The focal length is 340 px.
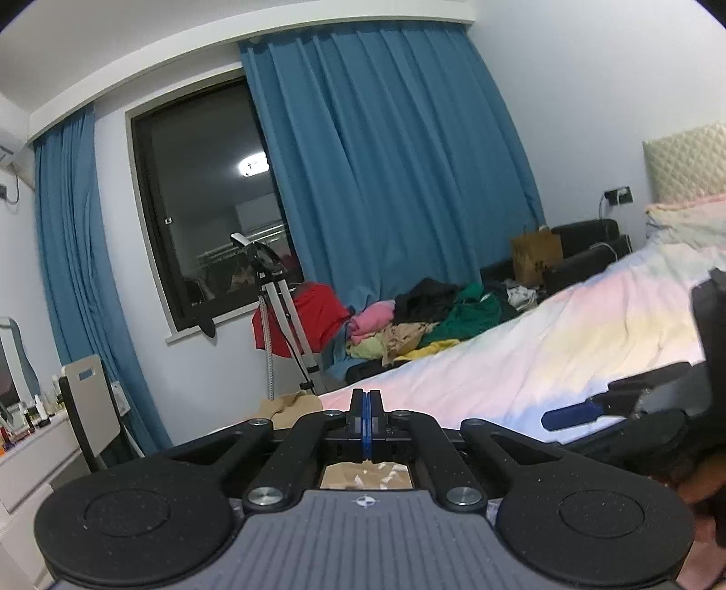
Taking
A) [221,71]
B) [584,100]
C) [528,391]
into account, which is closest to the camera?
[528,391]

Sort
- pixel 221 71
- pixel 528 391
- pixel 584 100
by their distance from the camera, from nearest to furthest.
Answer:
pixel 528 391 → pixel 584 100 → pixel 221 71

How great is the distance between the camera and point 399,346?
1.362 m

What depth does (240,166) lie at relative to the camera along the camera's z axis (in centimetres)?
174.5

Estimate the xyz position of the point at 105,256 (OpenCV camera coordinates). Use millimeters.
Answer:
(-1432, -329, 1433)

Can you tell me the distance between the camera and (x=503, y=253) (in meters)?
1.953

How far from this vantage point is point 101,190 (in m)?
1.417

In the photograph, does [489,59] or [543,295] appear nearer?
[543,295]

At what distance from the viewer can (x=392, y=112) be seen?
1.706 meters

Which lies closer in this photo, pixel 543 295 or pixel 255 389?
pixel 543 295

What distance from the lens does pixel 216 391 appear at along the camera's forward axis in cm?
167.8

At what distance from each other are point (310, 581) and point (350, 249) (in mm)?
1723

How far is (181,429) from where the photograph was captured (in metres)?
1.633

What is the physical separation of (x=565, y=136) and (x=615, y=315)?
1.537 metres

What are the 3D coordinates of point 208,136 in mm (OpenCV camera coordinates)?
(-955, -1083, 1676)

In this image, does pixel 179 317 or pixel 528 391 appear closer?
pixel 528 391

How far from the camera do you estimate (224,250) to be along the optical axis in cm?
178.2

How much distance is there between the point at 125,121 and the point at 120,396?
1.613 meters

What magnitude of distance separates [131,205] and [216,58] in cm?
104.6

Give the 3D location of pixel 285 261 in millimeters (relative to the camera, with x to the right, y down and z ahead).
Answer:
(-446, -301, 1826)

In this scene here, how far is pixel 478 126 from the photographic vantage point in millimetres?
1845

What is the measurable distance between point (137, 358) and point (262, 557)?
1.963 m

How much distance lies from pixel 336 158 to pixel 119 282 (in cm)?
138.2
